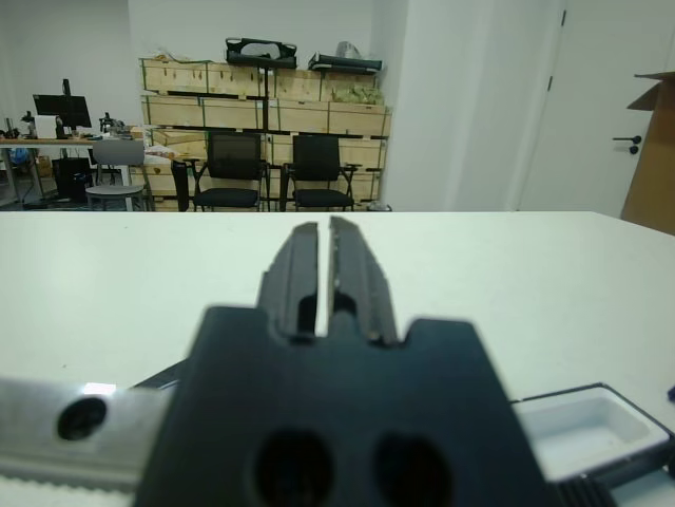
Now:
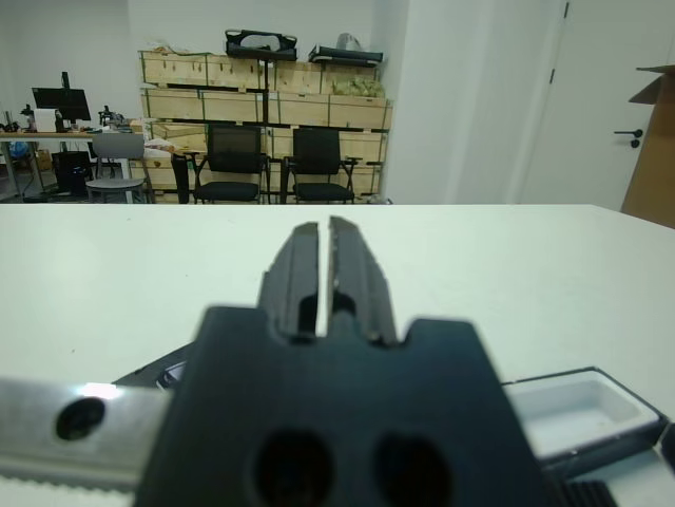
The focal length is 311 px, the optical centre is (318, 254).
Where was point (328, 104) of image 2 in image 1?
[328, 111]
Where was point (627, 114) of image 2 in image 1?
[625, 121]
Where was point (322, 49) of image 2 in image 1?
[321, 57]
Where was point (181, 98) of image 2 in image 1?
[182, 105]
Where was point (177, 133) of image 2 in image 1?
[177, 140]
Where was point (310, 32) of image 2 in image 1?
[310, 40]
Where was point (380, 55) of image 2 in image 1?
[379, 63]
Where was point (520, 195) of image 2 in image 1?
[519, 202]
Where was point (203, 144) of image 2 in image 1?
[203, 150]
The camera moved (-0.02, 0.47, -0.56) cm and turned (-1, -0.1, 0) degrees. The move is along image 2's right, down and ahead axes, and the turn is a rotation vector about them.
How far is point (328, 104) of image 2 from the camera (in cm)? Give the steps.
Match in image 1: (328, 111)
Lens distortion: small
Without the rotation = (328, 111) rotated by (1, 0.1, 0) degrees = (329, 104)
Disparity in x = 329 − 328 = 1 px, too small to triangulate
Depth ≈ 263.5 cm
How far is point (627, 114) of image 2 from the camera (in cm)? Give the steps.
Match in image 1: (625, 121)
Lens distortion: too large to triangulate
Depth ≈ 191.6 cm
